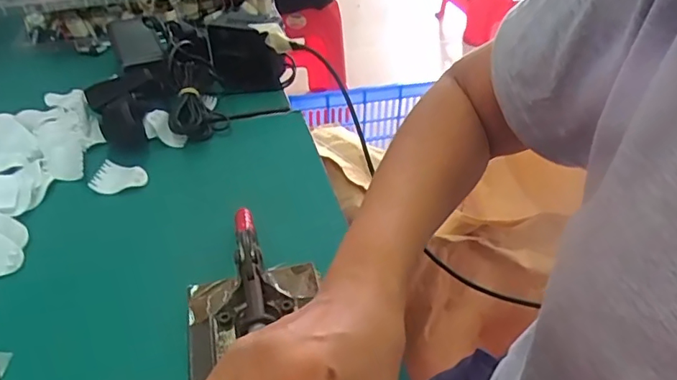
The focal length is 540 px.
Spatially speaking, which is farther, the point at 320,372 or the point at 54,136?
the point at 54,136

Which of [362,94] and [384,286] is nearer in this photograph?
[384,286]

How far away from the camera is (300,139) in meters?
0.604

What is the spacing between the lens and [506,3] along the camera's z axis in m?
2.627

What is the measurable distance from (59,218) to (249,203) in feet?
0.612

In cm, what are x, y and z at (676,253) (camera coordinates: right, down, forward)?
(13.3, 2.5, 21.2)

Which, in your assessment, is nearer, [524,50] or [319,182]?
[524,50]

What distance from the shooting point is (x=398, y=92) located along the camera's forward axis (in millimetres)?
1349

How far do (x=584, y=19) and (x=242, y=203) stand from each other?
0.389m

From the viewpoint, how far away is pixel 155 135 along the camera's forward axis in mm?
560

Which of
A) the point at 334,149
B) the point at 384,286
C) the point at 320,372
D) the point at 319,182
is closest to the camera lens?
the point at 320,372

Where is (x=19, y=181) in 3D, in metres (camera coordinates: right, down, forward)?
(-0.284, -0.008, 0.488)

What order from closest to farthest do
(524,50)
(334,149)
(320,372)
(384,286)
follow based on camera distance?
1. (320,372)
2. (384,286)
3. (524,50)
4. (334,149)

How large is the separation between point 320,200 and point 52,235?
0.279 metres

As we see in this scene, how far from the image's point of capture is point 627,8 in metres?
0.277

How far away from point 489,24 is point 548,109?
2414mm

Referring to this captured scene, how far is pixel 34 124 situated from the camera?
21.69 inches

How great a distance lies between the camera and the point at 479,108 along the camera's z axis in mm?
401

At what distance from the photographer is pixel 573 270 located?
251 millimetres

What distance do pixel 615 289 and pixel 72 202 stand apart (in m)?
0.437

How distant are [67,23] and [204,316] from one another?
50.4cm

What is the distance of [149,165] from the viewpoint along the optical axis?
20.61 inches

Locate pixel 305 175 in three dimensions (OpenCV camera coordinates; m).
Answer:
(-0.038, -0.016, 0.616)
